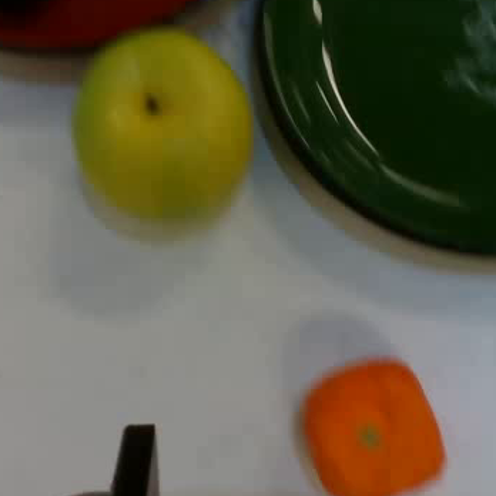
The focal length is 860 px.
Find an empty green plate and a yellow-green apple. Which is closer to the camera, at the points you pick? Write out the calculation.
Empty green plate: pixel (342, 127), depth ≈ 40.8 cm
Yellow-green apple: pixel (163, 123), depth ≈ 36.9 cm
Compare the depths: 36.9 < 40.8
Answer: yellow-green apple
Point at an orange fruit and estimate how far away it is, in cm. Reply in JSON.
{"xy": [372, 432], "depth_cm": 37.1}
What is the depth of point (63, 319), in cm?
43.3
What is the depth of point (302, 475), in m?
0.397
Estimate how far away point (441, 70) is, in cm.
41.0
